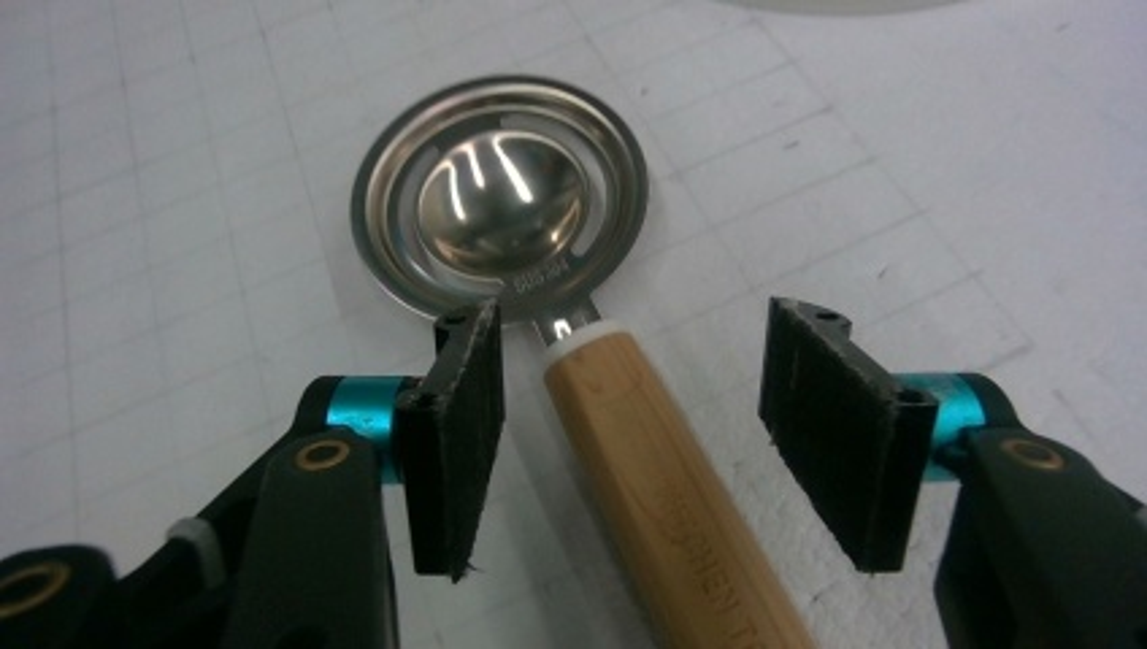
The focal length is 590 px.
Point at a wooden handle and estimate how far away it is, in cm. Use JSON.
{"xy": [718, 604], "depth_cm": 10.0}
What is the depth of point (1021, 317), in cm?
13.3
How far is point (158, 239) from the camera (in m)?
0.166
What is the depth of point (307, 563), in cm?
5.2
